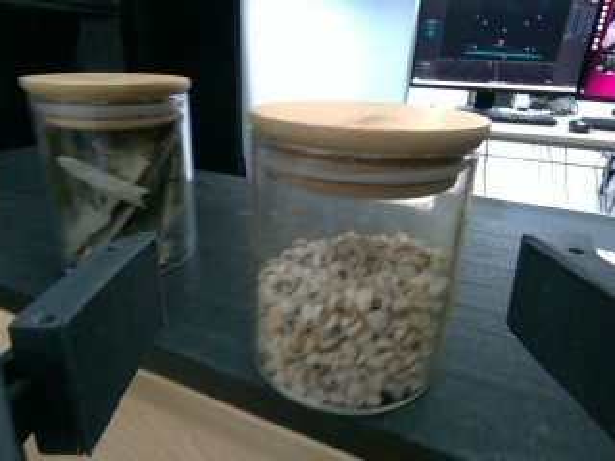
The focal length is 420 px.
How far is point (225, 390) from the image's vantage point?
13.9 centimetres

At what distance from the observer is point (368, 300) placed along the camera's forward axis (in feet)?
0.359

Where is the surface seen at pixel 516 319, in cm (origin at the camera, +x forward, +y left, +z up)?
(9.6, -4.7, -2.0)

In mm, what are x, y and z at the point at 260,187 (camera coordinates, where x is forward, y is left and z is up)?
(114, 13, 12)

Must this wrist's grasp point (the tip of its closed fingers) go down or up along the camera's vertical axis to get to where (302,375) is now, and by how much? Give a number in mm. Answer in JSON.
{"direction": "down", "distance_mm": 36}

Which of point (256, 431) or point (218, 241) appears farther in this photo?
point (256, 431)

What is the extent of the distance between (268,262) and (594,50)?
183.6 centimetres

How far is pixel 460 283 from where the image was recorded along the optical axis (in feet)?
0.647

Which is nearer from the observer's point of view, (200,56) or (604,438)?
(604,438)

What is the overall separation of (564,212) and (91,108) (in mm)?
1911

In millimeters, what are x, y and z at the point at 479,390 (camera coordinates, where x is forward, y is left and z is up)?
(133, -54, -51)

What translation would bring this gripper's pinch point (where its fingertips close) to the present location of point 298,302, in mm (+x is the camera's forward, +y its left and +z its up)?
(2, 9, -13)

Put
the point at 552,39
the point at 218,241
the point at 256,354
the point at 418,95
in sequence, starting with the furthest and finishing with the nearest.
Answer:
the point at 418,95, the point at 552,39, the point at 218,241, the point at 256,354

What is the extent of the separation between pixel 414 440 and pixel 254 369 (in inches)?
2.10

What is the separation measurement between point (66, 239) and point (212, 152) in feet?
5.194

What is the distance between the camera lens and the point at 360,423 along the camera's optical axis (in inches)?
4.75

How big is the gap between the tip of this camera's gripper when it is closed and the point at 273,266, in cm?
1.7

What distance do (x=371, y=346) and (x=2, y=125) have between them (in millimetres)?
1448

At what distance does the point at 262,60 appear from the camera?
1.776 meters

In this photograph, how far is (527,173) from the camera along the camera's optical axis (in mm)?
2222

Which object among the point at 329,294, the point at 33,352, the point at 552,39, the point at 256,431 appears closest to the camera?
the point at 33,352

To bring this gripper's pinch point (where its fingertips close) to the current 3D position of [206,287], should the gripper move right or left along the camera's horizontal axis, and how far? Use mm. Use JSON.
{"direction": "left", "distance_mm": 51}

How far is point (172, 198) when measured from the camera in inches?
7.38

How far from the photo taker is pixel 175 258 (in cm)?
19.8

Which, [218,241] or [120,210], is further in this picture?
[218,241]

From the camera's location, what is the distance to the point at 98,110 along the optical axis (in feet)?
0.518

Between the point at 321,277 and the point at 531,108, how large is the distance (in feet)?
6.142
